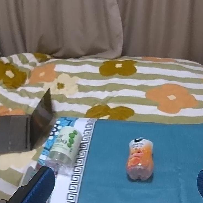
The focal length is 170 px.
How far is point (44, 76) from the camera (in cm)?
109.4
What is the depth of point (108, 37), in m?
1.26
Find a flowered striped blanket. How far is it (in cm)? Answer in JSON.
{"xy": [128, 89], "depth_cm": 98.2}
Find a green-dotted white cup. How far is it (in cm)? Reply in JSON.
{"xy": [64, 145], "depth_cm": 36.5}
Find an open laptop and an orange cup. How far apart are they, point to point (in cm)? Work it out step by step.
Open laptop: at (24, 130), depth ≈ 73.9 cm
Orange cup: at (140, 159), depth ≈ 34.6 cm
Difference across the image ≈ 54.4 cm
Depth difference = 73.9 - 34.6 = 39.3 cm
Total distance = sqrt(difference across the image^2 + depth difference^2) = sqrt(54.4^2 + 39.3^2) = 67.1 cm
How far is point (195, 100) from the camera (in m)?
0.92
